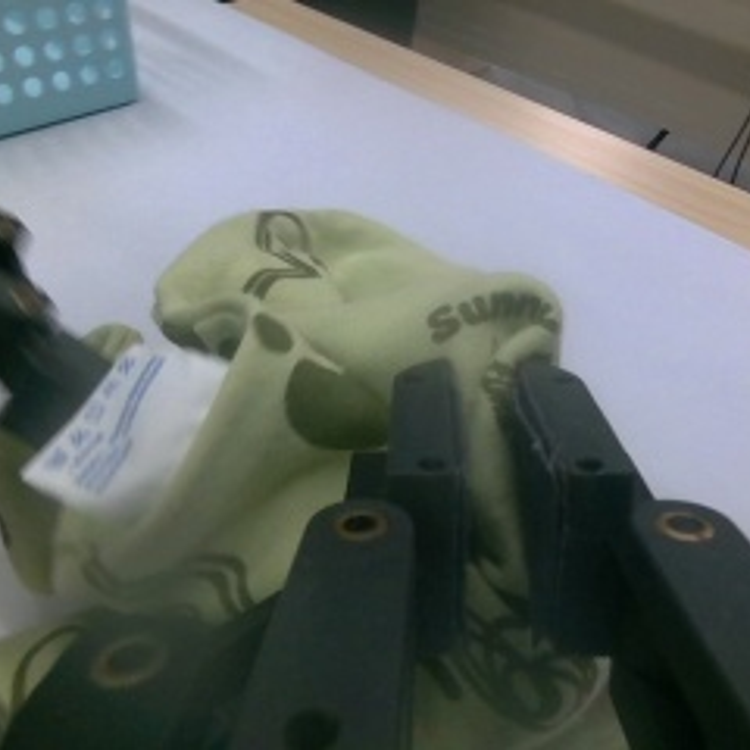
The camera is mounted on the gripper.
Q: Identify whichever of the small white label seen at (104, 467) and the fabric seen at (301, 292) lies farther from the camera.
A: Farther: the fabric
